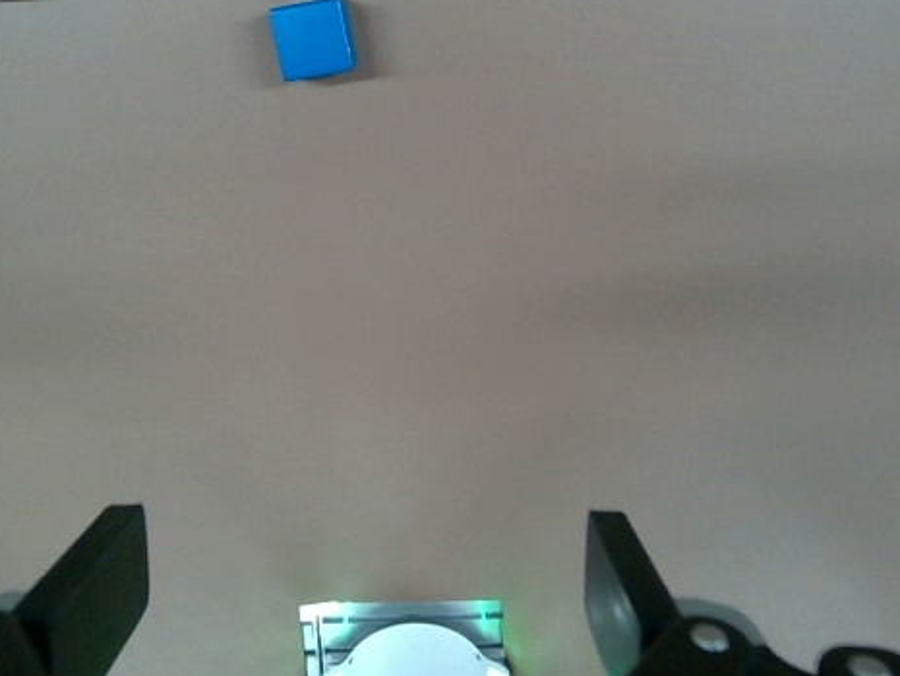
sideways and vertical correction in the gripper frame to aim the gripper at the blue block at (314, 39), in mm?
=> left: 62 mm and up: 166 mm
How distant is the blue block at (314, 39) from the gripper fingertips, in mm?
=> 417 mm
